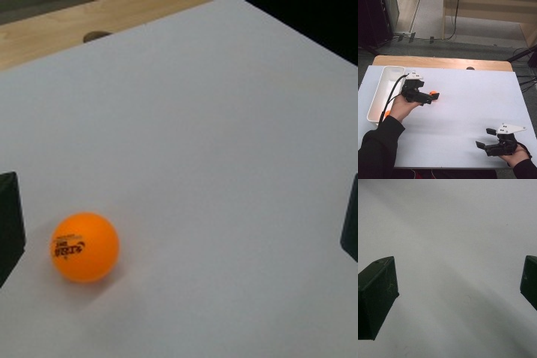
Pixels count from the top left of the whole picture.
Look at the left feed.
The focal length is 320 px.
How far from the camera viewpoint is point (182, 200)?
0.822ft

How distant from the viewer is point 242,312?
0.210m

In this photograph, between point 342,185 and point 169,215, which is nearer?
point 169,215

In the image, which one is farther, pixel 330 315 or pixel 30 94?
pixel 30 94

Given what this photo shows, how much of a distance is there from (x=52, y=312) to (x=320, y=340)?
167mm

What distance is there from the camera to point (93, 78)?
311mm

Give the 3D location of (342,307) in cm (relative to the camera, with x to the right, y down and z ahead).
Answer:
(11.1, 8.8, 23.1)

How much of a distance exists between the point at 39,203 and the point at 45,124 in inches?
3.06

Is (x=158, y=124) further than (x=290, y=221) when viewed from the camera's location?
Yes

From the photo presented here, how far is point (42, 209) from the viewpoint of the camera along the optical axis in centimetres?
21.6

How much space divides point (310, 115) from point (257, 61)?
9.6cm

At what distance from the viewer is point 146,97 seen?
312 millimetres

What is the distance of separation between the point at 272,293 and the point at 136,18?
38.6cm

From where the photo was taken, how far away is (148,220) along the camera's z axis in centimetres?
23.3

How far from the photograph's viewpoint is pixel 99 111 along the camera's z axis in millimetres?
285

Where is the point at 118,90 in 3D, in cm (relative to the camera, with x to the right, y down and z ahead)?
(-5.9, -8.6, 30.9)

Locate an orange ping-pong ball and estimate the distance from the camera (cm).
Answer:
[85,248], 16.9 cm

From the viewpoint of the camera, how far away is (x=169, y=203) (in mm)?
245
